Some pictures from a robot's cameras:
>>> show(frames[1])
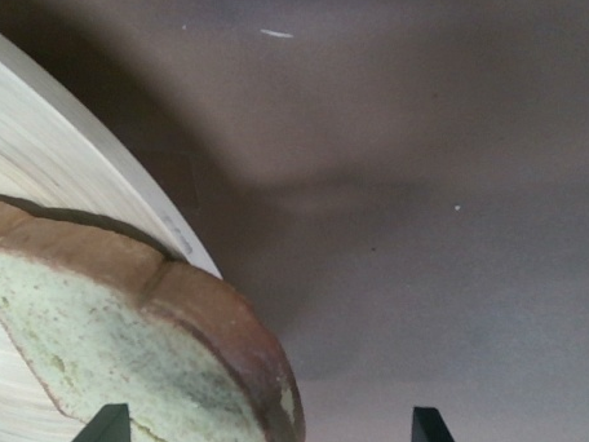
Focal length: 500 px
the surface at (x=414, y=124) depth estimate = 6 inches
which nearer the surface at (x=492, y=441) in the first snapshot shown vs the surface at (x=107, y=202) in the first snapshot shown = the surface at (x=107, y=202) in the first snapshot shown
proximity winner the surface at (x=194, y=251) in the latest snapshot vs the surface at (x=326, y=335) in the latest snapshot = the surface at (x=194, y=251) in the latest snapshot
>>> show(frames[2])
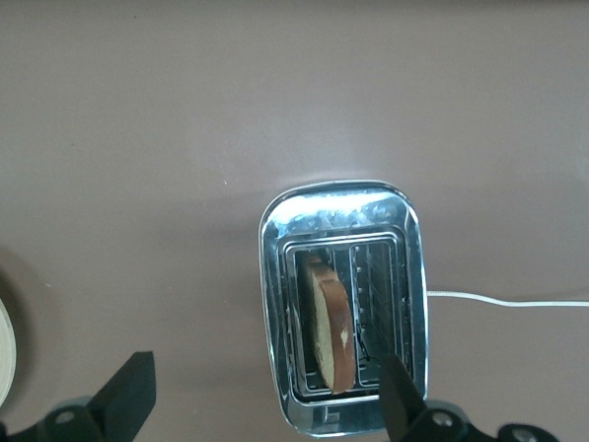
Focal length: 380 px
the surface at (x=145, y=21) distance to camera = 20 inches
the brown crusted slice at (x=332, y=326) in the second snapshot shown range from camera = 12 inches
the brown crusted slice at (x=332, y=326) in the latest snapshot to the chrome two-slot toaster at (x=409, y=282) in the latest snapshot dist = 4 inches
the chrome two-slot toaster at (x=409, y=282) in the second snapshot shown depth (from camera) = 14 inches
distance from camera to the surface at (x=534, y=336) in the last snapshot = 22 inches
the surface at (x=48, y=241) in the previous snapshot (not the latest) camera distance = 6 inches
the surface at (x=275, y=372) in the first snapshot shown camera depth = 6 inches
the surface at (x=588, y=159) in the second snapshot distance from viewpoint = 21 inches
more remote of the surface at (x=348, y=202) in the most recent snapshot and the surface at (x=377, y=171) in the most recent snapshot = the surface at (x=377, y=171) in the most recent snapshot
